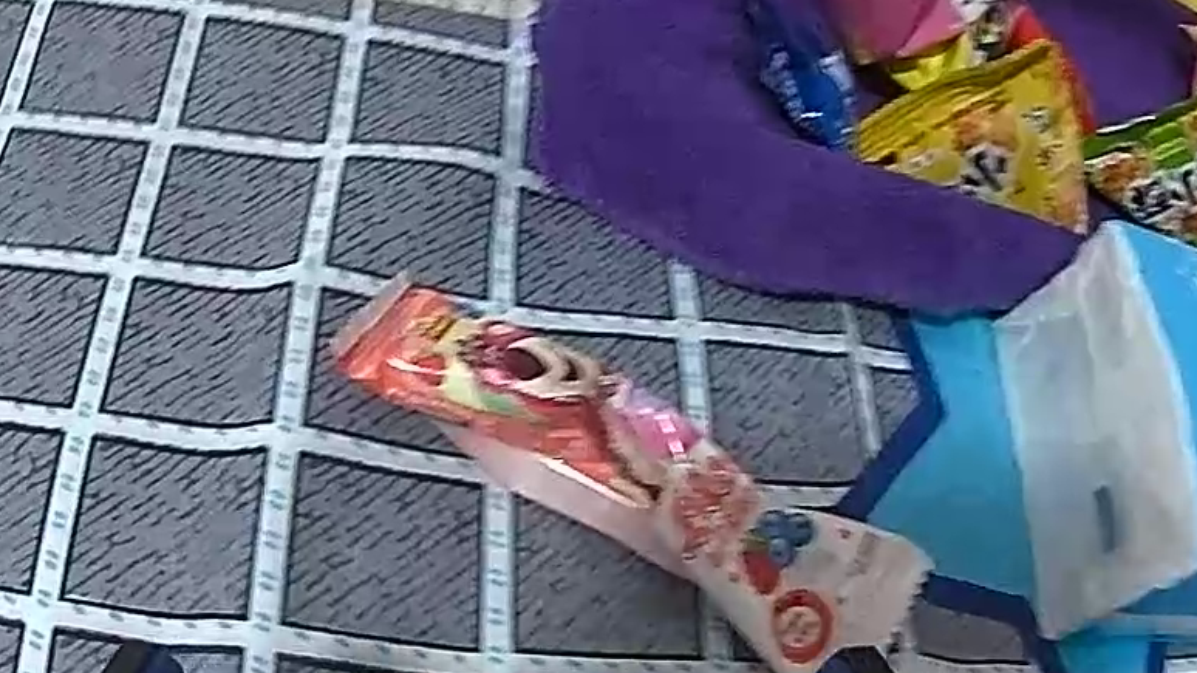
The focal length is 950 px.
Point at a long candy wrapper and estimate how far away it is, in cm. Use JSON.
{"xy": [535, 410], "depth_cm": 17.2}
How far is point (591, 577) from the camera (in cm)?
18.0
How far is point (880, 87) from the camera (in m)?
0.27
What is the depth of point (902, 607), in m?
0.17
